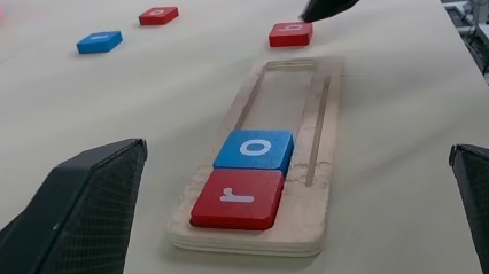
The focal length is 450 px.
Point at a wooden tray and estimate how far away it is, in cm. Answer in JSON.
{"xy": [296, 233], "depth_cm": 15.2}
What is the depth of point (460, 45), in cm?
27.1
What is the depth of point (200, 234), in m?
0.158
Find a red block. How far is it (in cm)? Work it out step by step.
Pixel: (158, 15)
Edge pixels: (140, 16), (178, 16)
Span in pixels = 178 - 140 = 38 px
Physical span ~ 3.5 cm
Distance from the camera = focal length * physical span / span in pixels = 450 * 3.5 / 38 = 41.4 cm
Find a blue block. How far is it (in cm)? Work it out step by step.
Pixel: (248, 149)
Edge pixels: (222, 147), (292, 152)
Span in pixels = sqrt((292 - 222)**2 + (152 - 147)**2) = 70 px
Physical span ~ 3.0 cm
Distance from the camera = focal length * physical span / span in pixels = 450 * 3.0 / 70 = 19.3 cm
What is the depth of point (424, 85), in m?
0.243
